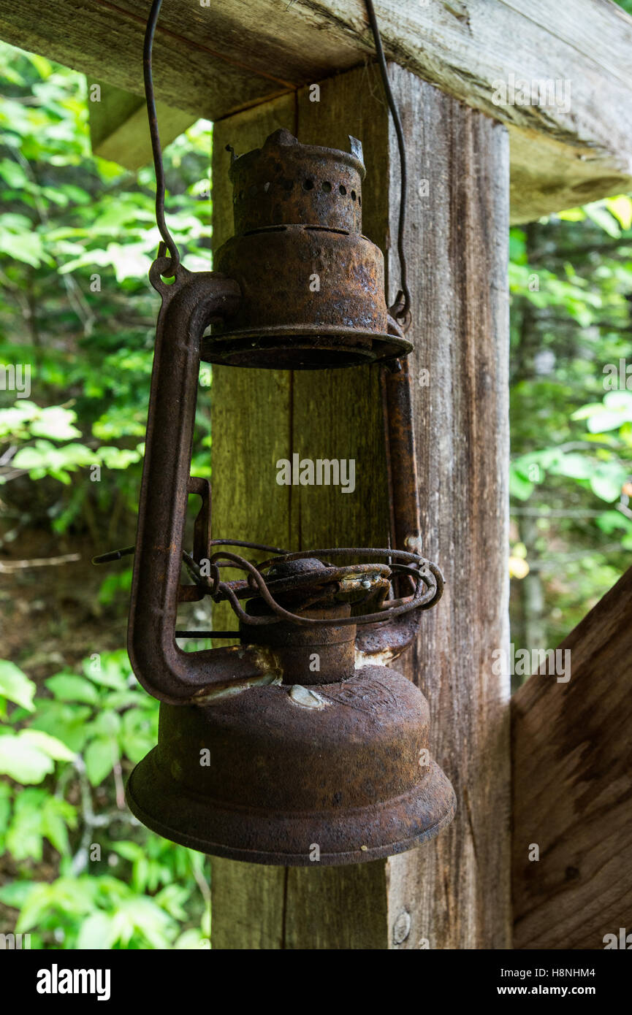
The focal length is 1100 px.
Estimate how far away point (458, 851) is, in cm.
70.3
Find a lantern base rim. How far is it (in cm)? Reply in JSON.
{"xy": [265, 827], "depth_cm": 48.1}
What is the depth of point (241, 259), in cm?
51.4
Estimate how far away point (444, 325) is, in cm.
68.8
